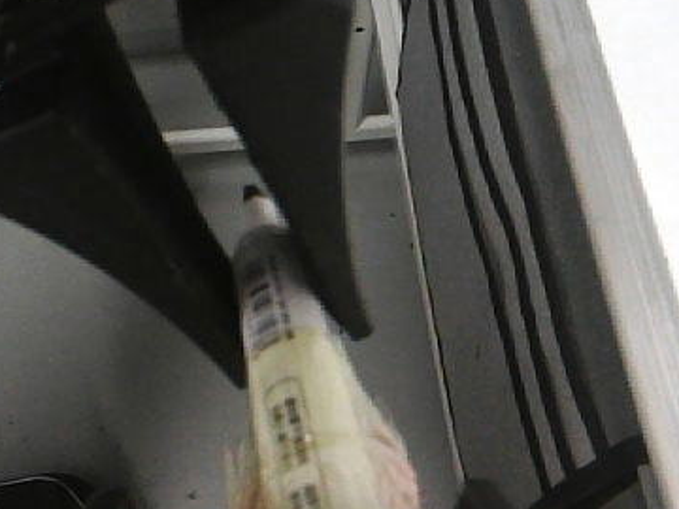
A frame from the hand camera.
farther target (pixel column 70, row 359, pixel column 104, row 195) - Pixel column 70, row 359
spatial distance pixel column 70, row 359 to pixel column 238, row 483 - 104.0 cm
viewer distance to pixel column 99, row 31 - 14.3 cm
depth at pixel column 238, row 483 - 13.5 cm
